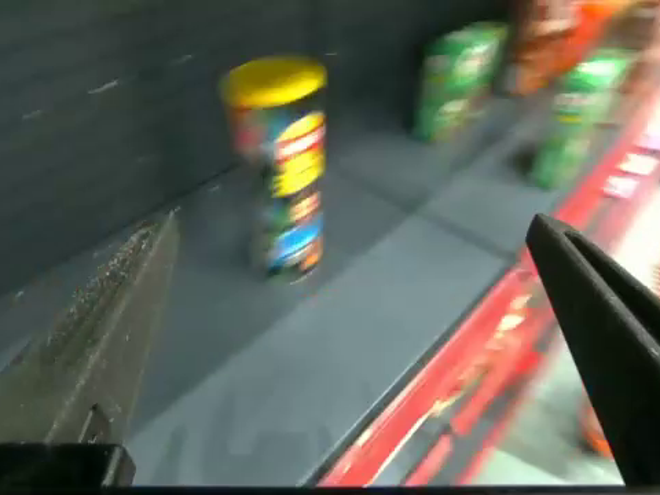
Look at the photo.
Input: Would you say the can at pixel (x=278, y=173) lies more than 70 centimetres from where the camera is?
(A) Yes
(B) No
Output: (B)
Input: Is the spot at (x=202, y=439) at less than 61 centimetres from the camera?
(A) No
(B) Yes
Output: (B)
Input: The spot at (x=336, y=88) or the spot at (x=626, y=123): which one is farther away from the camera?
(A) the spot at (x=336, y=88)
(B) the spot at (x=626, y=123)
Output: (B)
